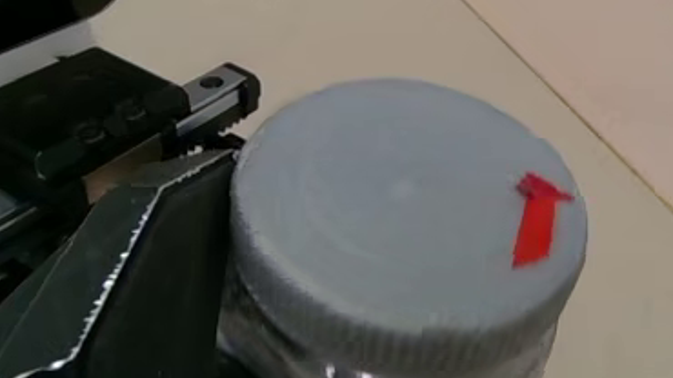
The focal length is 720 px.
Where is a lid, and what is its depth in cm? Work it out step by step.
Location: (406, 208)
Edges: (233, 226), (584, 226)
Apparent span = 584 − 233 = 351 px
Actual span ≈ 4.6 cm
Depth = focal length × actual span / apparent span = 720 × 4.6 / 351 = 9.4 cm
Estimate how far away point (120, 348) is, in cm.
6.3
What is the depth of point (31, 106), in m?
0.141
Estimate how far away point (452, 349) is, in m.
0.081
